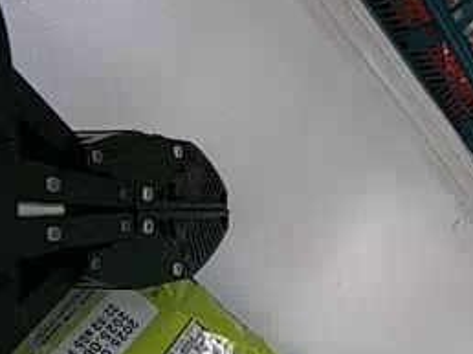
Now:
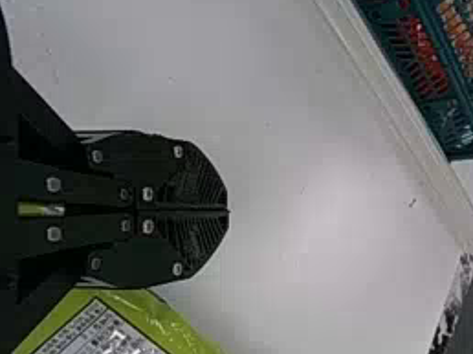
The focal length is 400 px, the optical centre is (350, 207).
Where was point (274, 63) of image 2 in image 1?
[315, 95]
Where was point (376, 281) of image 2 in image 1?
[430, 304]
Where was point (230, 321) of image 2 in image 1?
[294, 350]
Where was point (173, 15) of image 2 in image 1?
[225, 58]
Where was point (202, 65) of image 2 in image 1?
[253, 101]
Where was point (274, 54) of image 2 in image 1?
[315, 87]
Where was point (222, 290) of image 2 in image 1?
[285, 318]
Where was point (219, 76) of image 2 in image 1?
[268, 110]
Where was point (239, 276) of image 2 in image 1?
[299, 302]
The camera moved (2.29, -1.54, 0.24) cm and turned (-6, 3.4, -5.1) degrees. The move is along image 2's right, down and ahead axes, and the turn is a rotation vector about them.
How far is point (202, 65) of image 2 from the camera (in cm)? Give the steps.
Same point in image 1: (253, 101)
Lens distortion: small
Corrected for the turn = (253, 101) rotated by (6, -3.4, 5.1) degrees = (236, 43)
Parallax in x = 236 - 202 = 34 px
Pixels from centre = 236 - 350 = -114 px
Depth = (focal length * move right - pixels from centre * move ahead) / parallax = (400 * 2.29 - (-114) * 0.24) / 34 = (916 - (-27.36)) / 34 = 943.36 / 34 = 27.7 cm
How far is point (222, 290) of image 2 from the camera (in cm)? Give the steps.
Same point in image 1: (285, 318)
Lens distortion: small
Corrected for the turn = (285, 318) rotated by (6, -3.4, 5.1) degrees = (254, 268)
Parallax in x = 254 - 222 = 32 px
Pixels from centre = 254 - 350 = -96 px
Depth = (focal length * move right - pixels from centre * move ahead) / parallax = (400 * 2.29 - (-96) * 0.24) / 32 = (916 - (-23.04)) / 32 = 939.04 / 32 = 29.3 cm
